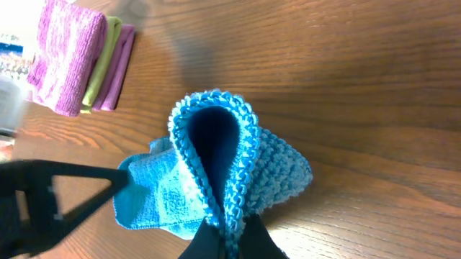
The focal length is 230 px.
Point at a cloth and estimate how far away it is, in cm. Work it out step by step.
Pixel: (104, 103)
Endpoints: (103, 108), (133, 27)
Size in the image = √((133 - 103)² + (108 - 27)²) = 86 px
Real size ≈ 14.1 cm
Depth = focal length · real size / size in the image = 230 · 14.1 / 86 = 37.7 cm
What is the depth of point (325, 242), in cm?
17.3
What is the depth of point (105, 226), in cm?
34.4
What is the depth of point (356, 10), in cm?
18.6
